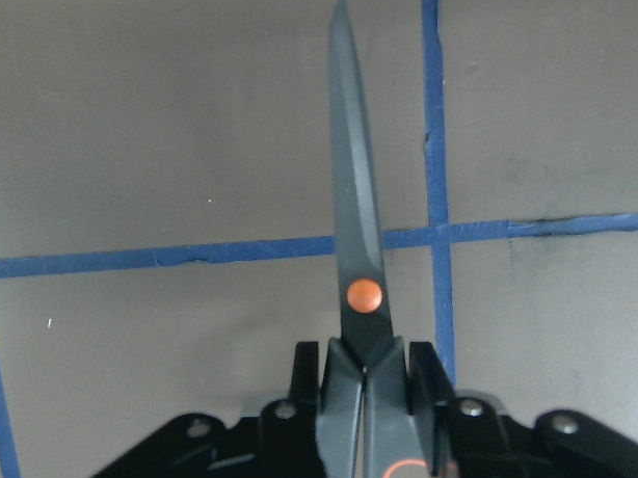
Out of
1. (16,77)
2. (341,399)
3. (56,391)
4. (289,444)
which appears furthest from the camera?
(56,391)

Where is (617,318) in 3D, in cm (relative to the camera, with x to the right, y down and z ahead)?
(16.2, 4.3, 25.7)

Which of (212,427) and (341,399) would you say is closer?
(212,427)

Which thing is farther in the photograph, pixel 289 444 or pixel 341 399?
pixel 341 399

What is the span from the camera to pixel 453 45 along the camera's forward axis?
9.20 inches

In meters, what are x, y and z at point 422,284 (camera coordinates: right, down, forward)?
(0.054, 0.024, 0.252)

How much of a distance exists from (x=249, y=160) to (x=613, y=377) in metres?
0.229

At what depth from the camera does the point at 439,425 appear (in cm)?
12.1

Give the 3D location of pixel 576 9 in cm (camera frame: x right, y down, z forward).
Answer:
(12.8, -11.4, 23.4)

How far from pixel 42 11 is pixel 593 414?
0.351 meters

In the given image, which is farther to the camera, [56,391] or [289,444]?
[56,391]

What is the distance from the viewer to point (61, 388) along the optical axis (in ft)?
0.838

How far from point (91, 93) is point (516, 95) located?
0.208 m

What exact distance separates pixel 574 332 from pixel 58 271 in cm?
27.2

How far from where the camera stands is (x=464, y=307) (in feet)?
0.832

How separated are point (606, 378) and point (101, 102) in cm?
30.1

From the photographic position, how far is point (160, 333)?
25.2cm

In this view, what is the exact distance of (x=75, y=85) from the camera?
23.1 cm

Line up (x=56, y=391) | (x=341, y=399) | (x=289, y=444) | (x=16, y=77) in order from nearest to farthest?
(x=289, y=444) → (x=341, y=399) → (x=16, y=77) → (x=56, y=391)

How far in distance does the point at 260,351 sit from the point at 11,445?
0.143 metres

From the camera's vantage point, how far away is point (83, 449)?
0.857ft

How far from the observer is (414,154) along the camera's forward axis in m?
0.241

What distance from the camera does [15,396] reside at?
256 millimetres
